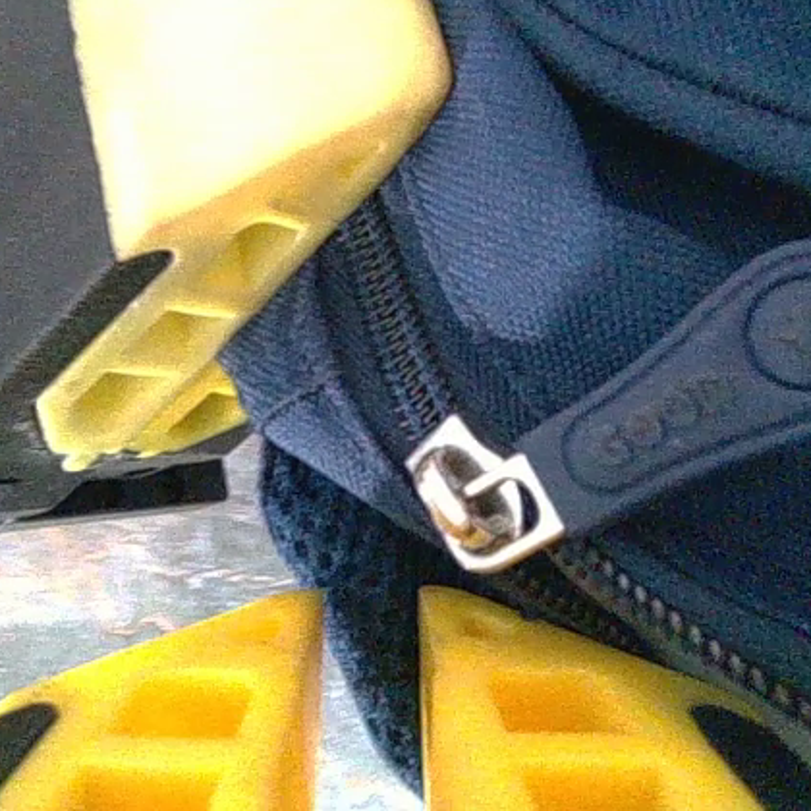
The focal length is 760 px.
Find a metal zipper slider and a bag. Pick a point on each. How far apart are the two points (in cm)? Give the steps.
Metal zipper slider: at (487, 503), depth ≈ 7.3 cm
Bag: at (711, 78), depth ≈ 7.0 cm
Offset across the image ≈ 4.5 cm
Depth offset = 7.3 − 7.0 = 0.3 cm
Straight-line distance = √(offset across the image² + depth offset²) = √(4.5² + 0.3²) = 4.5 cm
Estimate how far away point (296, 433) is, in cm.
8.8
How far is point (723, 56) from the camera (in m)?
0.070
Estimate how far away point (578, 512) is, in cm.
6.7
